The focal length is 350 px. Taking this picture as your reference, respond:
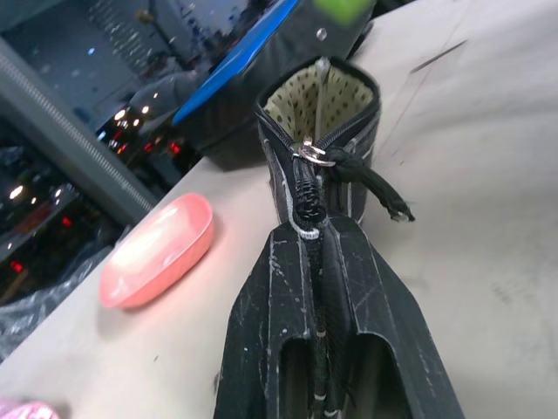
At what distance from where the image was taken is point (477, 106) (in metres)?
0.285

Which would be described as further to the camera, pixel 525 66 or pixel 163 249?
pixel 163 249

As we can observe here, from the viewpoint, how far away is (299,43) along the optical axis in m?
0.414

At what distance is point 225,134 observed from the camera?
0.442 m

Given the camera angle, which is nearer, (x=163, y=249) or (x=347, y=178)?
(x=347, y=178)

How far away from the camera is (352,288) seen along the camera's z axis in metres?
0.063

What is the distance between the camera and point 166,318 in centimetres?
31.8

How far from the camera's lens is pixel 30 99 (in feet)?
2.272

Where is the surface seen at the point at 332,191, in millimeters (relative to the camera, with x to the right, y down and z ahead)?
(16, -7, 105)

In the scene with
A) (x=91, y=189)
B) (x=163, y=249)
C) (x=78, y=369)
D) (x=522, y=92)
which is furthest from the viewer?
(x=91, y=189)

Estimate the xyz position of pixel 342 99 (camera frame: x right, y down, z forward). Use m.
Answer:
(0.032, -0.058, 0.176)

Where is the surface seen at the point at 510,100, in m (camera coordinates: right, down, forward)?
(0.177, -0.087, 0.264)

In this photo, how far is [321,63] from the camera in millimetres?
176

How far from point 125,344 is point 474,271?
30.0 centimetres

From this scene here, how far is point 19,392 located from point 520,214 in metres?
0.490

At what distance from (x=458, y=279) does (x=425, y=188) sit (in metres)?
0.084

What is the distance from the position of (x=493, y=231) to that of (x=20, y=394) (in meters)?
0.468

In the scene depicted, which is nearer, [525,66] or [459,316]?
[459,316]

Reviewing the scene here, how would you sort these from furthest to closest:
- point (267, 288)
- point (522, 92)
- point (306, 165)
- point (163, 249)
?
point (163, 249)
point (522, 92)
point (306, 165)
point (267, 288)

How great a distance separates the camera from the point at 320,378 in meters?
0.070

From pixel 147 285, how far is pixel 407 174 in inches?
9.87

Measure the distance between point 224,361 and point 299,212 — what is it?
4.2 cm

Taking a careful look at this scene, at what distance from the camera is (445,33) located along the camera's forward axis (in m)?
0.440
